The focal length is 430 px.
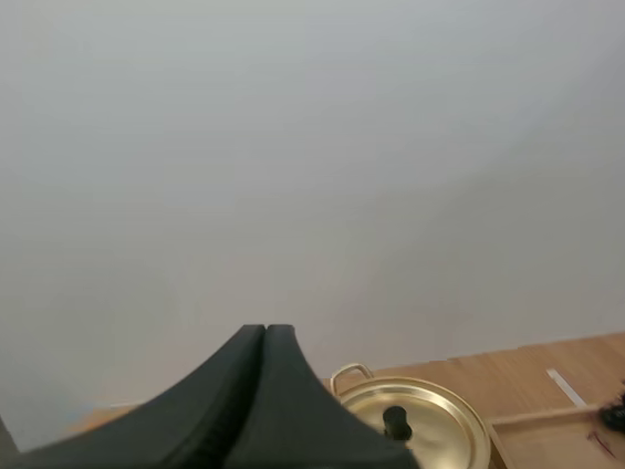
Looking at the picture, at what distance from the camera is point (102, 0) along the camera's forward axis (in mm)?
443

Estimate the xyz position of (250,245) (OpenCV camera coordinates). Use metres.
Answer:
(-0.080, 0.014, 0.553)

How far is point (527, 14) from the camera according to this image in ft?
1.540

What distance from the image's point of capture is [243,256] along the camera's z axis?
55.9 cm

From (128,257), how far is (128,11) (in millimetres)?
287

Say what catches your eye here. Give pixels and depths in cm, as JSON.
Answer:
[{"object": "pot", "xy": [416, 431], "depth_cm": 41.0}]

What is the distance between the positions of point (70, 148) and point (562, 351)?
2.266ft

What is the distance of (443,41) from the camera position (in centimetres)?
47.6

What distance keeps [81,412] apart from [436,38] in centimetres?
70.2

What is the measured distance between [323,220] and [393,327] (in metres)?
0.189

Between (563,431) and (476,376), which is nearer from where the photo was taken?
(563,431)

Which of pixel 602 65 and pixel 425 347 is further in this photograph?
pixel 425 347

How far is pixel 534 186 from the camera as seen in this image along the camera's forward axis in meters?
0.542

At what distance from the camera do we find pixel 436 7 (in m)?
0.462

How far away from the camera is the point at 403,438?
1.312 ft

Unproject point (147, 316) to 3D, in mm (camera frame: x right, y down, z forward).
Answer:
(-225, 113, 585)

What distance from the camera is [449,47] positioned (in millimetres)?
478
